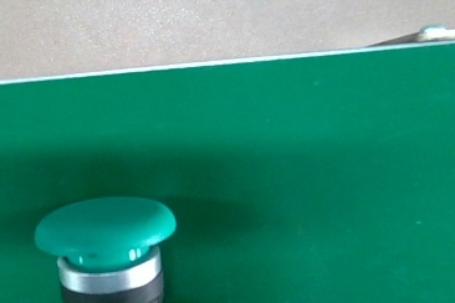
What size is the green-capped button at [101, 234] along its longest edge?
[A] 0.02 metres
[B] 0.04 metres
B
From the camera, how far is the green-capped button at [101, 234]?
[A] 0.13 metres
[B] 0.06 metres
A
